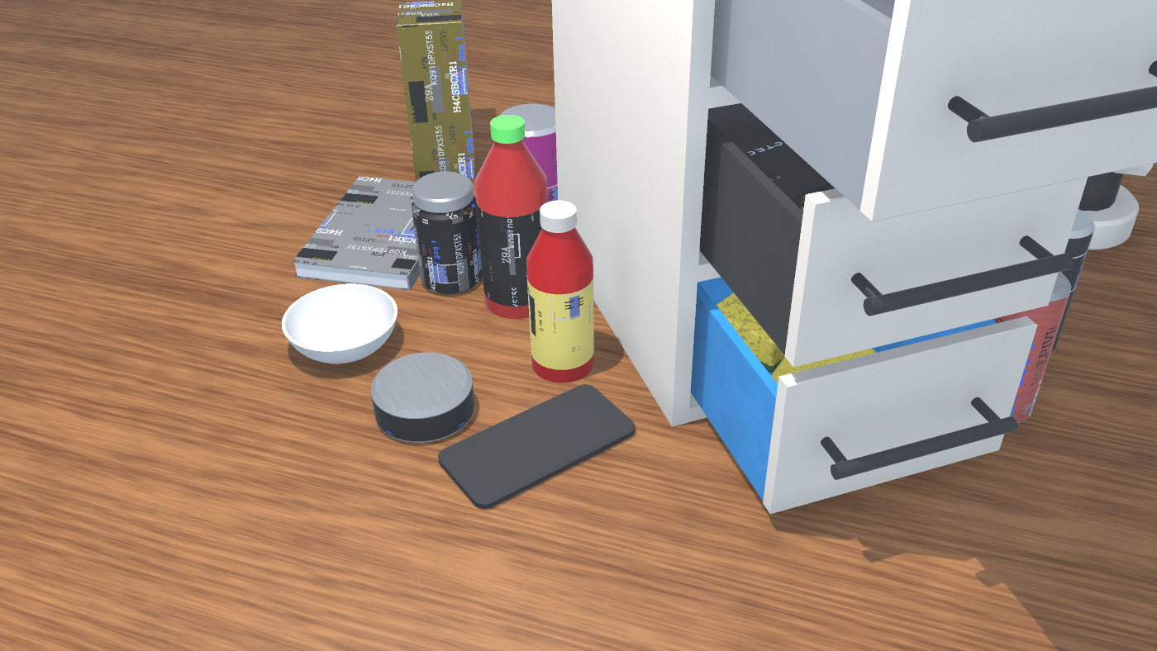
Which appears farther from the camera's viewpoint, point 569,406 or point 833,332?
point 569,406

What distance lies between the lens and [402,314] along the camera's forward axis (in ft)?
3.34

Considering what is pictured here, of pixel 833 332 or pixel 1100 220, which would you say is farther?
pixel 1100 220

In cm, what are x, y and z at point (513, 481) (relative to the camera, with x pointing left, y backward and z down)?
(5.1, -82.4, 12.2)

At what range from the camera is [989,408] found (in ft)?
2.53

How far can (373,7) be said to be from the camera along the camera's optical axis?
1.69 meters

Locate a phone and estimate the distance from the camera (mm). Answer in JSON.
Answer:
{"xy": [535, 445], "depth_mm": 856}

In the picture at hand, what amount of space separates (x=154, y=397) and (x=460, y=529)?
0.32m

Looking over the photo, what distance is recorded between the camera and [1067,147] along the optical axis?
580 millimetres

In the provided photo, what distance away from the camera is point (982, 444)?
81.9 centimetres

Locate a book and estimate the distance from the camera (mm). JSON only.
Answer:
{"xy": [365, 238], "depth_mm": 1095}

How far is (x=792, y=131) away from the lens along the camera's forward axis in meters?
0.63

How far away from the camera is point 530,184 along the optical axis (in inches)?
36.80

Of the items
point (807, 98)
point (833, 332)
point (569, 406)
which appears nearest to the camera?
point (807, 98)

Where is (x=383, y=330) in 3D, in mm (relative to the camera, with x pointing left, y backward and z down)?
(181, -980, 4)

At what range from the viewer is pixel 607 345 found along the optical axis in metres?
0.97

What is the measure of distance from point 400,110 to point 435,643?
84.8 centimetres

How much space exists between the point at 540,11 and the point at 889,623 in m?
1.21

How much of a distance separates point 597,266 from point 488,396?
0.560 feet
